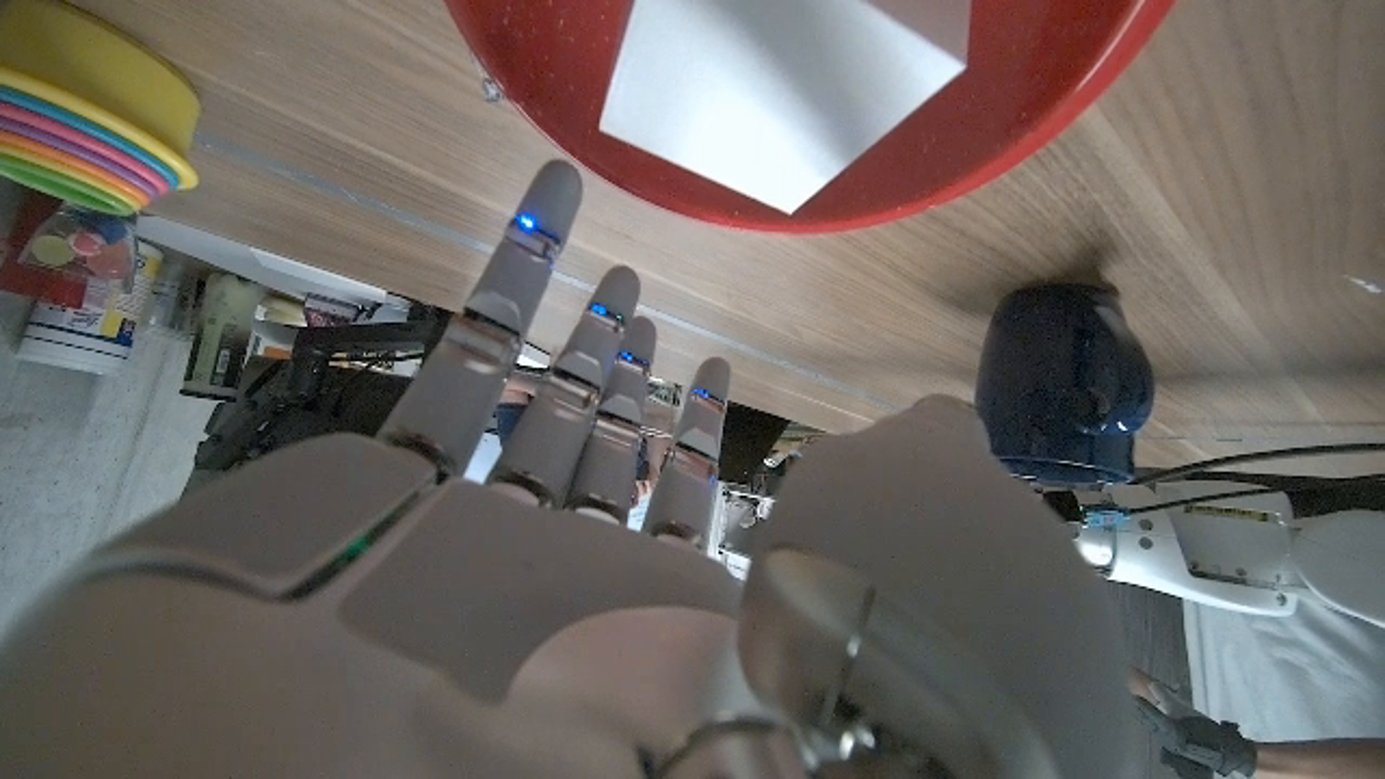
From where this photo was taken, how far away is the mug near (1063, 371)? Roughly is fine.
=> 27 cm
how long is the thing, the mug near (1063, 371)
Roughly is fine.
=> 12 cm
